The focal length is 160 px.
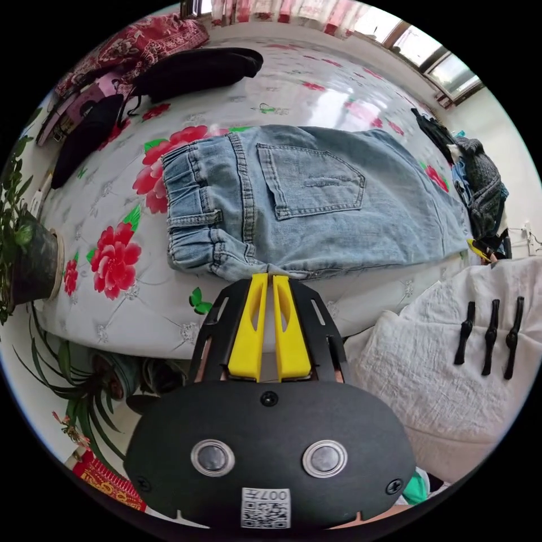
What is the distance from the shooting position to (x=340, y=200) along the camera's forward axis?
196 mm

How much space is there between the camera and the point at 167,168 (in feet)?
0.484

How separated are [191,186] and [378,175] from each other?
0.299m

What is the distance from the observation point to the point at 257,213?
0.532 ft

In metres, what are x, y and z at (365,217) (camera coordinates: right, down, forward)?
(0.133, -0.084, 0.196)

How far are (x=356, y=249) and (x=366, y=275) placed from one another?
0.048 meters

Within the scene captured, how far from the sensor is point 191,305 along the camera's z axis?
17.8 cm

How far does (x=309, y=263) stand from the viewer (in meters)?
0.171

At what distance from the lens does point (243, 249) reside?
16.3 cm

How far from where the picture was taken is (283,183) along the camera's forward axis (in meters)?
0.181

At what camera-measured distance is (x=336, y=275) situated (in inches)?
7.83

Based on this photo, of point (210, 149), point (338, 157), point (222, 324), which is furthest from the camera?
point (338, 157)

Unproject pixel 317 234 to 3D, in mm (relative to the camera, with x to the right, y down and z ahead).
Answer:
(52, -49, 179)

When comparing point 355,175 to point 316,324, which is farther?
point 355,175

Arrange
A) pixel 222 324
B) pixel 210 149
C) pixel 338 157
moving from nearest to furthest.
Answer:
pixel 222 324 → pixel 210 149 → pixel 338 157

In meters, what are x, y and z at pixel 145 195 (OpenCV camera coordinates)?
(-0.195, -0.125, 0.179)

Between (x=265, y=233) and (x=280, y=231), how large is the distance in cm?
1.7

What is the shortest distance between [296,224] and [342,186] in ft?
0.352

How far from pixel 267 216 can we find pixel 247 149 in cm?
10.0

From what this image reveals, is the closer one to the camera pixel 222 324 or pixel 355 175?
pixel 222 324

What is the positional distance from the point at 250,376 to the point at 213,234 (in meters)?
0.132

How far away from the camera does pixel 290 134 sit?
0.583ft

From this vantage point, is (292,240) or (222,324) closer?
(222,324)
